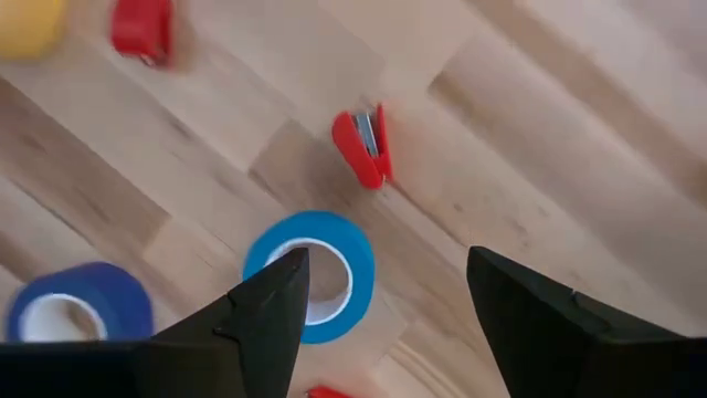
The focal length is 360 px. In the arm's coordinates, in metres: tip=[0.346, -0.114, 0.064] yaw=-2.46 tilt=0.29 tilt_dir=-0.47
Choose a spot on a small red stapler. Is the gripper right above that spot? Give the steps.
Small red stapler: pixel (363, 146)
Going straight down, the gripper lands at: (398, 222)
Error right in the picture ≈ -0.015 m
Error up in the picture ≈ 0.037 m
Picture right, in the arm's axes = (cos(yaw), sin(yaw)) = (cos(-2.46), sin(-2.46)) = (-0.777, -0.630)
Picture up, in the arm's axes = (-sin(yaw), cos(yaw)) = (0.630, -0.777)
Move = error right · picture right + error up · picture up = -0.015 · (-0.777, -0.630) + 0.037 · (0.630, -0.777) = (0.035, -0.019) m
Goal = tip + move = (0.346, -0.114) + (0.035, -0.019) = (0.381, -0.133) m
Length of the move = √(0.035² + (-0.019)²) = 0.040 m
Lined up (within 0.02 m)? 0.040 ≥ 0.02, so no
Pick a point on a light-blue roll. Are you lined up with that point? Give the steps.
Light-blue roll: pixel (348, 249)
Going straight down, the gripper lands at: (398, 222)
Error right in the picture ≈ -0.022 m
Error up in the picture ≈ -0.009 m
Picture right, in the arm's axes = (cos(yaw), sin(yaw)) = (cos(-2.46), sin(-2.46)) = (-0.777, -0.630)
Picture up, in the arm's axes = (-sin(yaw), cos(yaw)) = (0.630, -0.777)
Move = error right · picture right + error up · picture up = -0.022 · (-0.777, -0.630) + (-0.009) · (0.630, -0.777) = (0.011, 0.021) m
Goal = tip + move = (0.346, -0.114) + (0.011, 0.021) = (0.357, -0.093) m
Length of the move = √(0.011² + 0.021²) = 0.024 m
Lined up (within 0.02 m)? 0.024 ≥ 0.02, so no
